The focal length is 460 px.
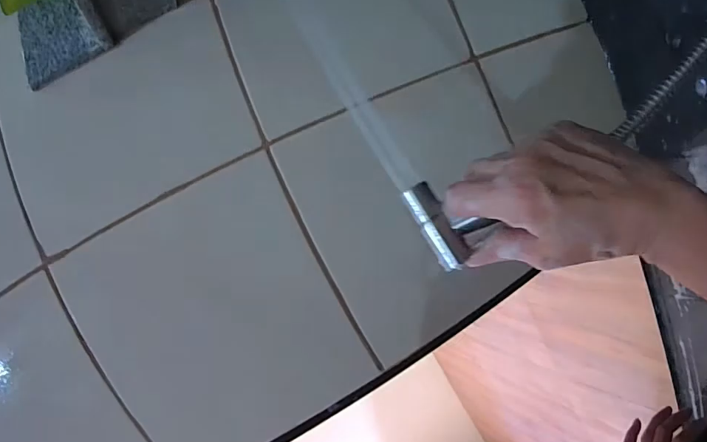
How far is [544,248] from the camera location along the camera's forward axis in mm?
230

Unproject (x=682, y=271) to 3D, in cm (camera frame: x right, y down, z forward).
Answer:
(16.9, 3.1, 19.3)

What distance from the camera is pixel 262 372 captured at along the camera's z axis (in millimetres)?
568

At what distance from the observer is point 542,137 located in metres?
0.234

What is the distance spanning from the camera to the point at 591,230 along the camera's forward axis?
21.0 centimetres

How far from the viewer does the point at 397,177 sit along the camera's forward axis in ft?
0.903

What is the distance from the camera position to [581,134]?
0.229 meters

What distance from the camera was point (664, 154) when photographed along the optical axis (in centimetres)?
61.4

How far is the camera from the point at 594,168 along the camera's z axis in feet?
0.703

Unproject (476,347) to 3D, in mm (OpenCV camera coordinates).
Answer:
(477, 521, 1758)

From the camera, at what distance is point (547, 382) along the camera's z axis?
1384 mm
